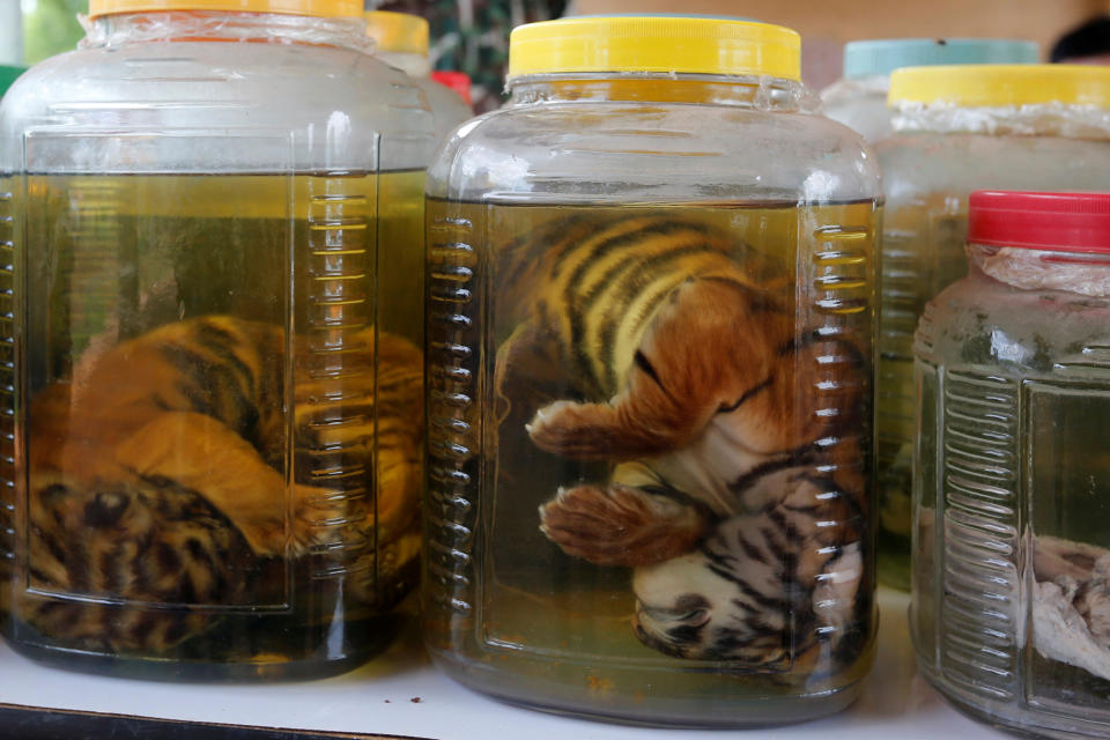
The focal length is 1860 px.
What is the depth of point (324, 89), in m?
0.794
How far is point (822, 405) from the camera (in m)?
0.766
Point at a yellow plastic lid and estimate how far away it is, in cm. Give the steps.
Position in the image: (653, 47)
Edge pixels: (510, 45), (799, 47)
Apparent size = sqrt((799 - 510)^2 + (47 - 45)^2) = 289 px
Real size: about 11.9 cm
Distance = focal length * real size / apparent size = 1860 * 11.9 / 289 = 76.6 cm
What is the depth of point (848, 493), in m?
0.777
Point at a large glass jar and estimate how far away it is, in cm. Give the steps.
Position in the image: (649, 380)
Edge pixels: (649, 22), (655, 722)
Apparent size = sqrt((655 - 649)^2 + (722 - 22)^2) = 700 px
Real size: about 28.7 cm
Distance = focal length * real size / apparent size = 1860 * 28.7 / 700 = 76.3 cm
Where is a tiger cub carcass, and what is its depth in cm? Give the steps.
Position in the image: (698, 437)
Edge pixels: (594, 222), (809, 663)
Apparent size = sqrt((809 - 594)^2 + (663 - 222)^2) = 491 px
Real size: about 19.9 cm
Distance = focal length * real size / apparent size = 1860 * 19.9 / 491 = 75.4 cm
